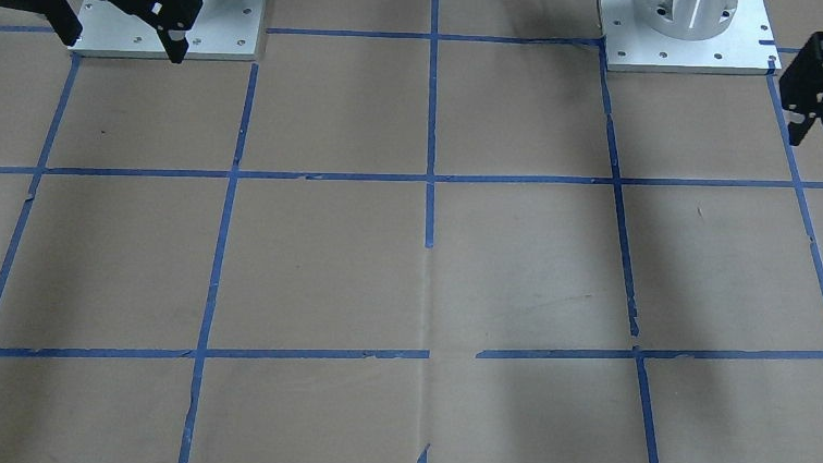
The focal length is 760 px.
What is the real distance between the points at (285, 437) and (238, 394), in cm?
7.3
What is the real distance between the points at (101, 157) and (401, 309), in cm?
43.7
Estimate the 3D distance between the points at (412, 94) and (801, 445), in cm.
64.9
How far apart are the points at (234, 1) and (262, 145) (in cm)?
25.0
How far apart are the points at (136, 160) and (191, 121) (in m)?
0.086
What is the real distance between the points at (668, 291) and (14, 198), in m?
0.803
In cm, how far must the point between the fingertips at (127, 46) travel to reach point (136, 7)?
7.7
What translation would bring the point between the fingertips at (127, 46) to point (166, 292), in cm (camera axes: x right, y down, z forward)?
-7.7, 21.8, 25.4
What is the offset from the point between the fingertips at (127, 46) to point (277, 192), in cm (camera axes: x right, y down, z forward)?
3.0, 9.8, 32.8
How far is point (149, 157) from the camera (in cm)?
96.3
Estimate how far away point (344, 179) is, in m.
0.960
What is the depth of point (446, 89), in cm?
103.6
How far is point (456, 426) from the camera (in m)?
0.814
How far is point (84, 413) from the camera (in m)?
0.803
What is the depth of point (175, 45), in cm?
59.3
